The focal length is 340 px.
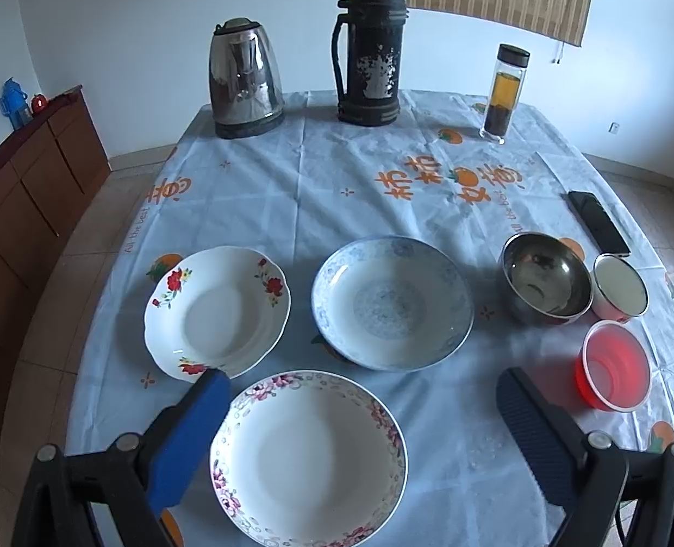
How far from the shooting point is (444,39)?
152.3 centimetres

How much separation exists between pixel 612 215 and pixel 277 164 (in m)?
0.666

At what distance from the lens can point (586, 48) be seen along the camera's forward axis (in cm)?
134.1

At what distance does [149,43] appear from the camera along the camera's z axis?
4.724 feet

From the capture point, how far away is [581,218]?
0.483m

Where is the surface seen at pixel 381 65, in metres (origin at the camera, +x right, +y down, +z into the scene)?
(0.079, -0.404, 0.550)

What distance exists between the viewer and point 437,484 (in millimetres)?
258

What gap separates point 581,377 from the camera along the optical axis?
0.275 m

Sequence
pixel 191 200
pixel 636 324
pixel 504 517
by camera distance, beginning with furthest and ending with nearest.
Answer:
pixel 191 200 → pixel 636 324 → pixel 504 517

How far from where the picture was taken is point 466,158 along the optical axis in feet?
1.910

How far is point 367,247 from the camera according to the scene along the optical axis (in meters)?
0.409

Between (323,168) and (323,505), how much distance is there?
0.502 m

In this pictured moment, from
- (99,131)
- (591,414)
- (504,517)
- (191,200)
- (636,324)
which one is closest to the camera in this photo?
(504,517)

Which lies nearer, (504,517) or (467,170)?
(504,517)

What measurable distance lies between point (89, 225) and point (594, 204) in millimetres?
2518

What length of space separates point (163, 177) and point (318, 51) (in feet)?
4.974

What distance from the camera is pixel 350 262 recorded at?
15.91 inches

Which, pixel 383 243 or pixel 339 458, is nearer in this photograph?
pixel 339 458

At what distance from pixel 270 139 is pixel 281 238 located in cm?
29.0

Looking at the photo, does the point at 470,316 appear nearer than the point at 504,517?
No

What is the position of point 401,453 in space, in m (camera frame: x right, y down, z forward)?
(0.054, 0.158, 0.255)

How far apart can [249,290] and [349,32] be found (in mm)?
520

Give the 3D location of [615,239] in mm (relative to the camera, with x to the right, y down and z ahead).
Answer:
(498, -65, 442)
